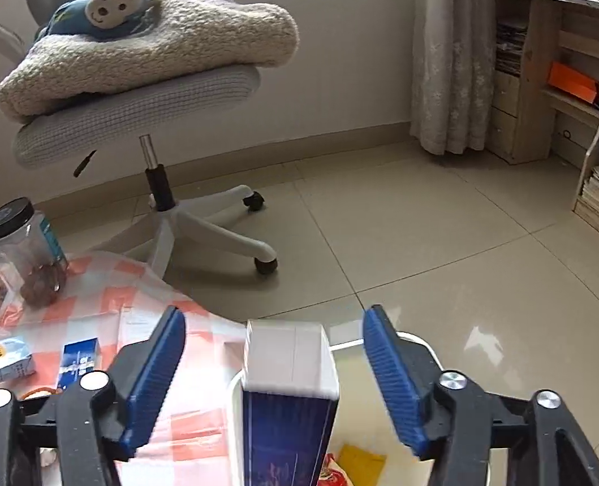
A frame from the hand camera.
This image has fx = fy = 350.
The additional distance from the camera to the surface at <208, 261>, beyond the surface at <35, 264>, is 0.509m.
The surface at <167, 427> lies at roughly 0.307m from the camera.
The estimated distance from the surface at <312, 187> to the surface at <169, 463> is 1.043m.
The z-distance from the camera to the surface at <556, 107> is 1.081m.
Comparing the surface at <102, 129> and the surface at <312, 187>, the smaller distance from the camera belongs to the surface at <102, 129>.
